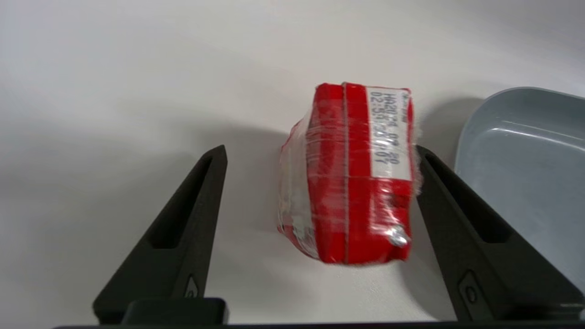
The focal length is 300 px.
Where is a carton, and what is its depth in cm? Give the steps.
Pixel: (347, 173)
Endpoints: (345, 264), (354, 83)
Size in the image = √((354 - 345)² + (264 - 83)²) = 181 px
Physical size ≈ 5.5 cm
Distance from the camera = focal length × physical size / size in the image = 300 × 5.5 / 181 = 9.1 cm
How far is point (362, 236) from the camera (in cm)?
8.5
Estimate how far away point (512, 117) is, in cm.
17.3
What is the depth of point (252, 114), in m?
0.169
